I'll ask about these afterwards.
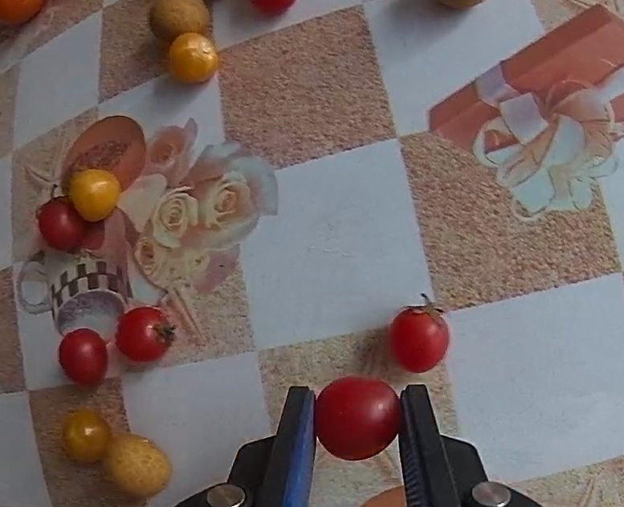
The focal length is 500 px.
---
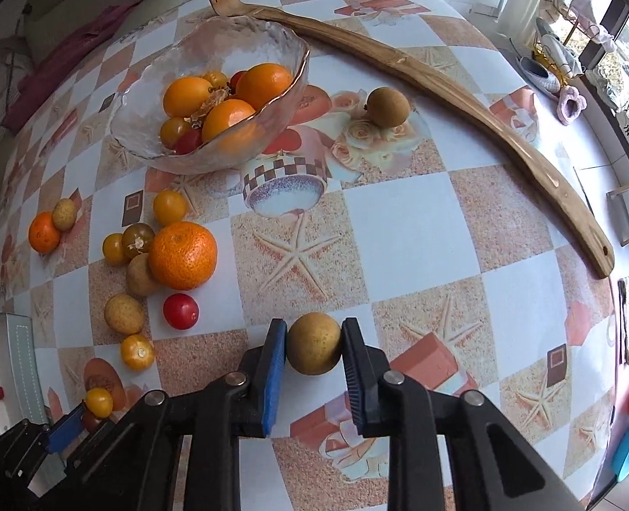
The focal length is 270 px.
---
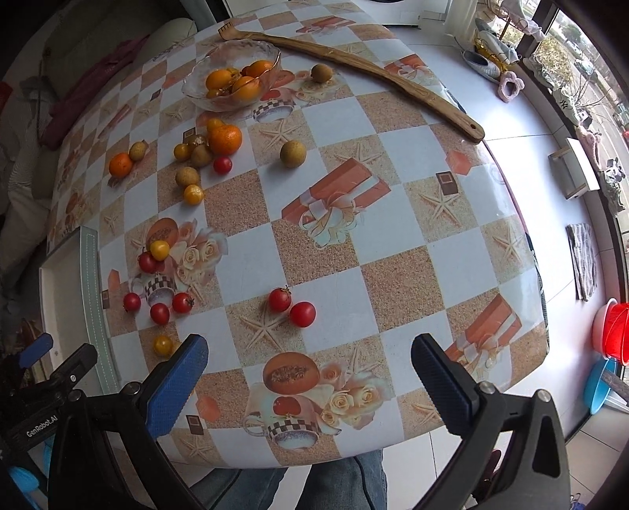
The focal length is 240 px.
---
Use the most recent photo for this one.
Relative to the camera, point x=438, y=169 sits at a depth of 8.2 inches.
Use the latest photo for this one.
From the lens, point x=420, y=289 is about 7.9 inches away.
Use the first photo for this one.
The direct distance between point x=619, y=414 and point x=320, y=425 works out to 4.1 inches.
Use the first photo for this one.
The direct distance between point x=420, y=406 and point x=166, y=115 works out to 6.4 inches.
